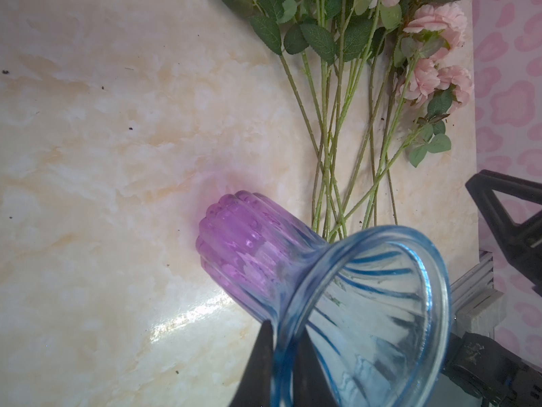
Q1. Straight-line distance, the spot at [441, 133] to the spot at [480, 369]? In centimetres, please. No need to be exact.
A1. About 37cm.

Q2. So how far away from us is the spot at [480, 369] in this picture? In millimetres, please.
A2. About 343mm.

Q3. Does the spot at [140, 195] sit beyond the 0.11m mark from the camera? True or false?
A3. True.

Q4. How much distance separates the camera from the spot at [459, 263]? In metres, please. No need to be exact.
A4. About 0.52m.

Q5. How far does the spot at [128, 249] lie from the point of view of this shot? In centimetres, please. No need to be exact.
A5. About 25cm.

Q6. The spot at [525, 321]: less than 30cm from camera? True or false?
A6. False.

